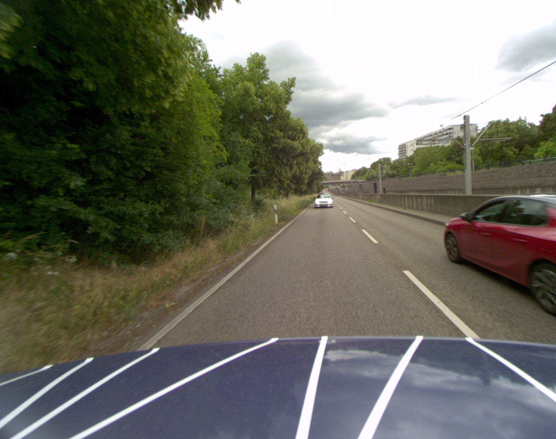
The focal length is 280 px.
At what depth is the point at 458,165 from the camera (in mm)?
55098

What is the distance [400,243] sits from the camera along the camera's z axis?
823 cm

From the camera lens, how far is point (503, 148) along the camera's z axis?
43.0 metres

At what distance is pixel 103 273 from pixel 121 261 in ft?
4.04

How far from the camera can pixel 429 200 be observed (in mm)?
14490

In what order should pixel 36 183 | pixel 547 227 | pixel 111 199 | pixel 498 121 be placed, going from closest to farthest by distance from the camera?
pixel 547 227 < pixel 36 183 < pixel 111 199 < pixel 498 121

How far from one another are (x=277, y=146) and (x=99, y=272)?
12.1 meters

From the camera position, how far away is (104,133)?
565 centimetres

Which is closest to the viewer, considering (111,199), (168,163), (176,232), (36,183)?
(36,183)

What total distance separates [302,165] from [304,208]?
554 centimetres

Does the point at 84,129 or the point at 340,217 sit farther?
the point at 340,217

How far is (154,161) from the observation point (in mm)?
5720

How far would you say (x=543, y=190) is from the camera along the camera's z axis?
16111mm

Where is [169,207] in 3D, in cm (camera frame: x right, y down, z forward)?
(-243, -30, 712)

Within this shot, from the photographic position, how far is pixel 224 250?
8.32 meters

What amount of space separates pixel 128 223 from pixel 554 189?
886 inches

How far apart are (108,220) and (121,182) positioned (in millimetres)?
1576

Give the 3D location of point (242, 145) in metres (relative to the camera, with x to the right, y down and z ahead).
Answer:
(-1.71, -3.91, 15.08)

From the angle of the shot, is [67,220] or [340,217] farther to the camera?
[340,217]

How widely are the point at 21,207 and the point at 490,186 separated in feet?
97.4

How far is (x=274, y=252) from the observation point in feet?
27.4

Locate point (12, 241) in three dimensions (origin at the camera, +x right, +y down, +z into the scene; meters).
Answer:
(-4.30, 0.32, 5.57)
